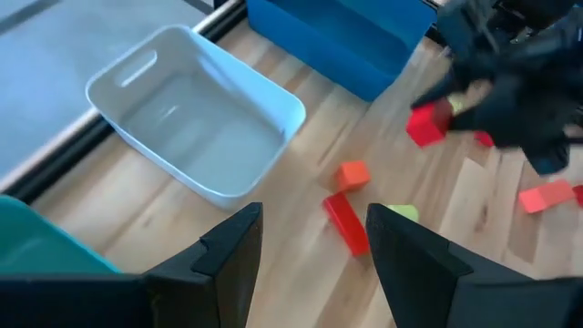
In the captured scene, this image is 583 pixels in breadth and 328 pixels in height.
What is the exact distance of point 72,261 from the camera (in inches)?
11.30

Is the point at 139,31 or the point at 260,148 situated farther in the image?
the point at 139,31

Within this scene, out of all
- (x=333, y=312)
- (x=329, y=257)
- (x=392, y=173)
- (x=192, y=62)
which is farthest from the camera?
(x=392, y=173)

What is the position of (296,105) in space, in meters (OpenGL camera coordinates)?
(0.003, 0.069, -0.329)

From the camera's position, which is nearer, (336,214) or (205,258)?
(205,258)

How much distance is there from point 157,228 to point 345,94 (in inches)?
12.32

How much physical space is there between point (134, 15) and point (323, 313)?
1.751 m

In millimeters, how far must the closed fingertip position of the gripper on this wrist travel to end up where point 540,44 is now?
243

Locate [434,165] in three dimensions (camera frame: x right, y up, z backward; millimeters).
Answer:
(203, 2, -422)

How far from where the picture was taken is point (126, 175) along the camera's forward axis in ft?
1.100

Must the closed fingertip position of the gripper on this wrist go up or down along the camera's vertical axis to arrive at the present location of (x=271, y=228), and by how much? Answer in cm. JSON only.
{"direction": "down", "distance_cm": 5.2}

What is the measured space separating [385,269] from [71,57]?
1722 millimetres

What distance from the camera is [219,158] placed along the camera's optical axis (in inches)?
14.27

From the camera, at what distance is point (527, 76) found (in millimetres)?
240

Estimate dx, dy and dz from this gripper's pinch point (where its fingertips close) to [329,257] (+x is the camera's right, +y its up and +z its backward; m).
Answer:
(0.031, -0.085, -0.228)

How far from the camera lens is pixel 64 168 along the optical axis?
0.319 m

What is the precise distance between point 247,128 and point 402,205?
22.4 centimetres

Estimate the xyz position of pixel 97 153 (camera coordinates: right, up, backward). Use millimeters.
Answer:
(-228, 15, -339)

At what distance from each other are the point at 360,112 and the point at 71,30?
162.8 cm

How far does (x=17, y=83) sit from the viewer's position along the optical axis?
1.248 meters

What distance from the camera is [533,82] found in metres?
0.239

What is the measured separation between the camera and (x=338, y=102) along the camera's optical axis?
435 millimetres

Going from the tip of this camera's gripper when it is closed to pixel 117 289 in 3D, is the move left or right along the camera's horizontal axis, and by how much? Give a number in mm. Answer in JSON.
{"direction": "left", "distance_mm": 31}

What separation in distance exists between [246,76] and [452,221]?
32.2cm

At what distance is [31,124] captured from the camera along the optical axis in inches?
46.67

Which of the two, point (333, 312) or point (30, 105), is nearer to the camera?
point (333, 312)

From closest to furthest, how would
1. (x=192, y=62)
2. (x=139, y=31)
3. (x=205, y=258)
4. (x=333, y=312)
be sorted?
1. (x=205, y=258)
2. (x=333, y=312)
3. (x=192, y=62)
4. (x=139, y=31)
